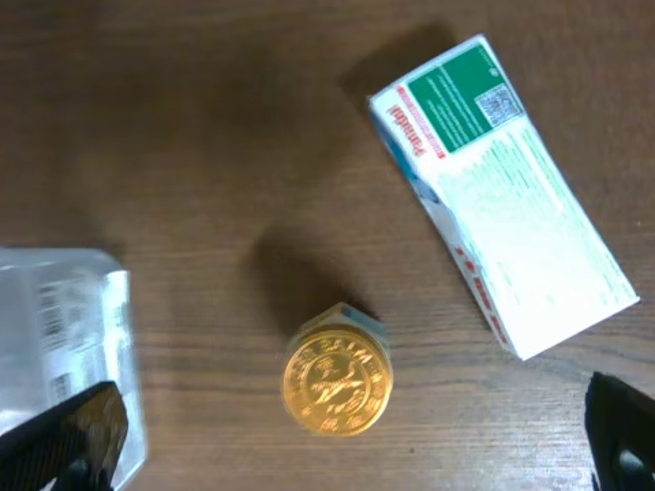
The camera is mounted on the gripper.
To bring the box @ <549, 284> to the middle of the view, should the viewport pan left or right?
right

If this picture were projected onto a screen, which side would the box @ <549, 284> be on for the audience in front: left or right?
right

